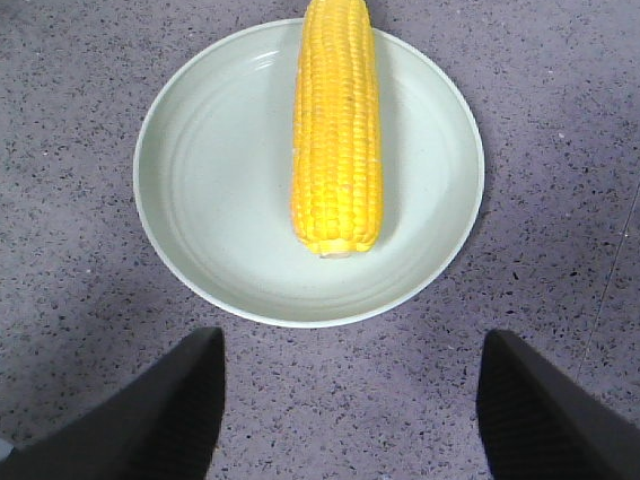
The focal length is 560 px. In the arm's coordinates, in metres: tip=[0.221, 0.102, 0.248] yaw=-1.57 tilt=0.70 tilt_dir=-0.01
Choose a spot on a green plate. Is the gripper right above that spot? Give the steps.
Green plate: pixel (212, 162)
Where the gripper would land: (347, 398)
Gap right in the picture ≈ -0.081 m
Gap up in the picture ≈ 0.133 m
Picture right, in the arm's axes = (cos(yaw), sin(yaw)) = (cos(-1.57), sin(-1.57)) = (0.001, -1.000)
Picture up, in the arm's axes = (-sin(yaw), cos(yaw)) = (1.000, 0.001)
Move = gap right * picture right + gap up * picture up = -0.081 * (0.001, -1.000) + 0.133 * (1.000, 0.001) = (0.133, 0.081) m
Target = tip + move = (0.221, 0.102) + (0.133, 0.081) = (0.354, 0.183) m
Distance to move = sqrt(0.133^2 + 0.081^2) = 0.156 m
Lined up (within 0.02 m)? 0.156 >= 0.02, so no
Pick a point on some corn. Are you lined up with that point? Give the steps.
Corn: pixel (338, 145)
Where the gripper would land: (347, 398)
Gap right in the picture ≈ -0.007 m
Gap up in the picture ≈ 0.121 m
Picture right, in the arm's axes = (cos(yaw), sin(yaw)) = (cos(-1.57), sin(-1.57)) = (0.001, -1.000)
Picture up, in the arm's axes = (-sin(yaw), cos(yaw)) = (1.000, 0.001)
Move = gap right * picture right + gap up * picture up = -0.007 * (0.001, -1.000) + 0.121 * (1.000, 0.001) = (0.121, 0.007) m
Target = tip + move = (0.221, 0.102) + (0.121, 0.007) = (0.342, 0.109) m
Distance to move = sqrt(0.121^2 + 0.007^2) = 0.121 m
Lined up (within 0.02 m)? 0.121 >= 0.02, so no
